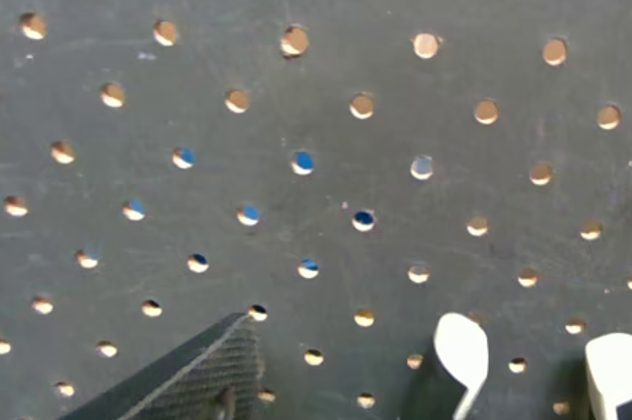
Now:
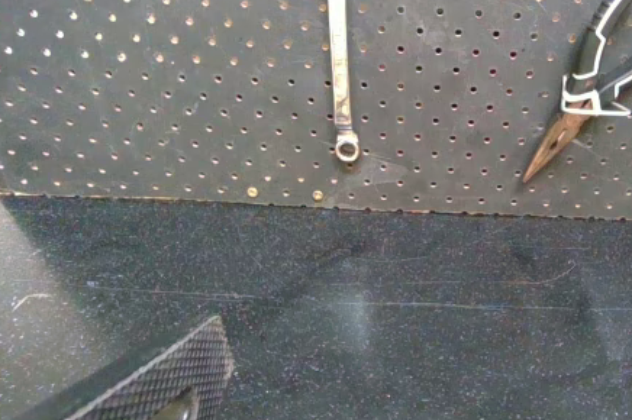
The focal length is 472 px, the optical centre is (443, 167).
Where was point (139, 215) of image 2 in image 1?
out of view
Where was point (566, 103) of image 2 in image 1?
out of view
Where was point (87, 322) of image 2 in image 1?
out of view
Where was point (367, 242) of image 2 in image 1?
out of view
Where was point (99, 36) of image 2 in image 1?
out of view
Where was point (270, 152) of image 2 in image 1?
out of view
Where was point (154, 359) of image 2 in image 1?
on the gripper
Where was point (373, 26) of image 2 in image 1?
out of view
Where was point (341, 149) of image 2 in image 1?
out of view
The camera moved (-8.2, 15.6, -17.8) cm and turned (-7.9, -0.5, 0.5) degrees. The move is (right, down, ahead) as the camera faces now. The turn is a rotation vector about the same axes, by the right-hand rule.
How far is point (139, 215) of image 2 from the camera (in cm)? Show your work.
Same point in image 1: out of view, so can't triangulate
Estimated depth: about 36.7 cm
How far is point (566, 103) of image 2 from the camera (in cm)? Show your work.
Same point in image 1: out of view, so can't triangulate
Estimated depth: about 32.7 cm
